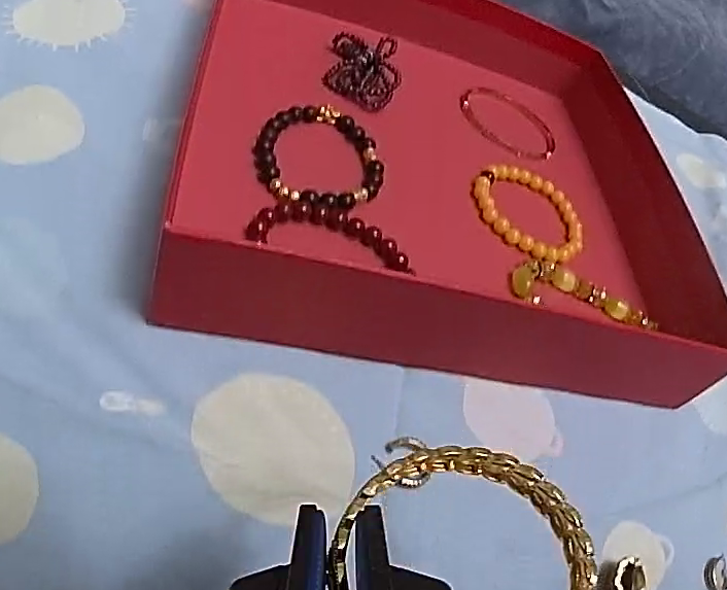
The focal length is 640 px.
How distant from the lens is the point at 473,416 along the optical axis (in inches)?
8.97

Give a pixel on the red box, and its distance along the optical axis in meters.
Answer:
[442,339], 0.213 meters

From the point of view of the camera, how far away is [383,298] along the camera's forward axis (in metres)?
0.193

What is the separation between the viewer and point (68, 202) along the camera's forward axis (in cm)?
21.5

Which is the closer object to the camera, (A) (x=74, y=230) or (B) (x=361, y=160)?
(A) (x=74, y=230)

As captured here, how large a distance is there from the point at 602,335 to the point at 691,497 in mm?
102

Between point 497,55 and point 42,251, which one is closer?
point 42,251

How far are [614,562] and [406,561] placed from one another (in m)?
0.089

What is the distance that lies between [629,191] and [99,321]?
0.934 ft

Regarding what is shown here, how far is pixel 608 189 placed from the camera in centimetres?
35.6

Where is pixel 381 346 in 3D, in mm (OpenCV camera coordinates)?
(6, 17, 216)

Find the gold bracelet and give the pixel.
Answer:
[473, 545]

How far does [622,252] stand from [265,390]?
0.224m

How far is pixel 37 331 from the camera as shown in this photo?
18.2 centimetres

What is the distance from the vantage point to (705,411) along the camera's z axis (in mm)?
283

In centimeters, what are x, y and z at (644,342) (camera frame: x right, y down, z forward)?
(10.5, 1.6, 22.0)

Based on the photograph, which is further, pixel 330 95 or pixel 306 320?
pixel 330 95

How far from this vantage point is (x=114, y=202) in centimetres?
22.3

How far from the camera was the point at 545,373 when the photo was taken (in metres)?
0.236
